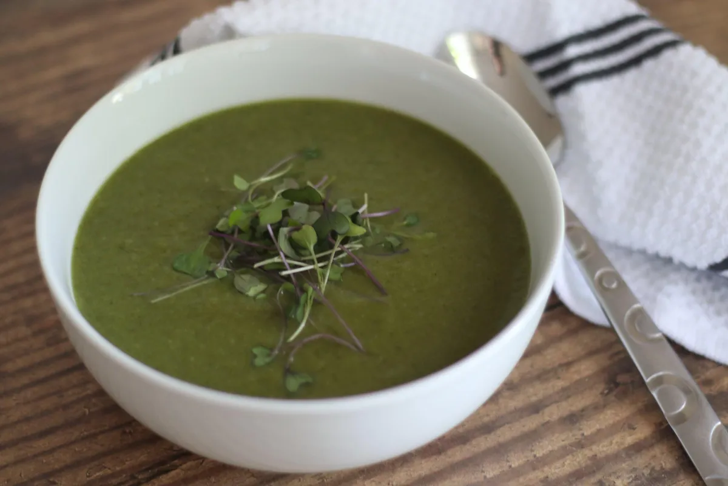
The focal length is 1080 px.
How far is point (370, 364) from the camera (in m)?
0.311
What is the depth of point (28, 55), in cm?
46.1
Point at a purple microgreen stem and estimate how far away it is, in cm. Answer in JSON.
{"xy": [314, 339], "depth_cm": 31.7}
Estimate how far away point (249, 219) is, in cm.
34.0
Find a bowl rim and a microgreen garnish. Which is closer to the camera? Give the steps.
Bowl rim: pixel (337, 401), depth ≈ 27.3 cm
Microgreen garnish: pixel (293, 253), depth ≈ 33.6 cm
Comparison: 27.3 < 33.6
Answer: bowl rim
